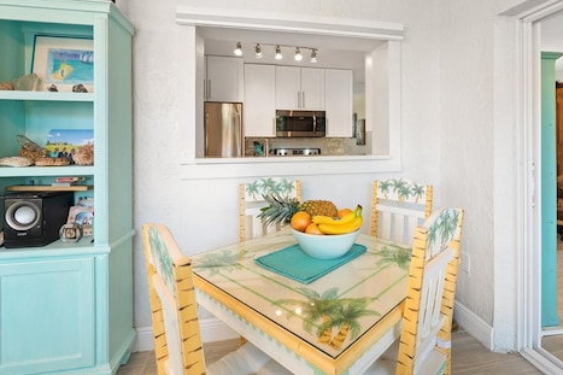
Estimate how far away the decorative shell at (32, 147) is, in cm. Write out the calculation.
Edges: (16, 137), (45, 155)
Actual size ≈ 18.4 cm
Size in the image = √((45 − 16)² + (155 − 137)²) = 34 px
Focal length ≈ 340 px
Distance = focal length × actual size ÷ size in the image = 340 × 18.4 ÷ 34 = 184.0 cm
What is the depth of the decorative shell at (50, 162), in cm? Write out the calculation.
Edges: (34, 162), (70, 162)
Actual size ≈ 18.4 cm
Size in the image = 70 − 34 = 36 px
Distance = focal length × actual size ÷ size in the image = 340 × 18.4 ÷ 36 = 173.8 cm
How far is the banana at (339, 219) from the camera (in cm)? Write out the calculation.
Edges: (314, 222), (362, 210)
Actual size ≈ 21.3 cm
Size in the image = √((362 − 314)² + (222 − 210)²) = 49 px
Distance = focal length × actual size ÷ size in the image = 340 × 21.3 ÷ 49 = 147.8 cm
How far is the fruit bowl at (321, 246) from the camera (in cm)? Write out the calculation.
Edges: (292, 234), (358, 235)
Actual size ≈ 27.8 cm
Size in the image = √((358 − 292)² + (235 − 234)²) = 66 px
Distance = focal length × actual size ÷ size in the image = 340 × 27.8 ÷ 66 = 143.2 cm
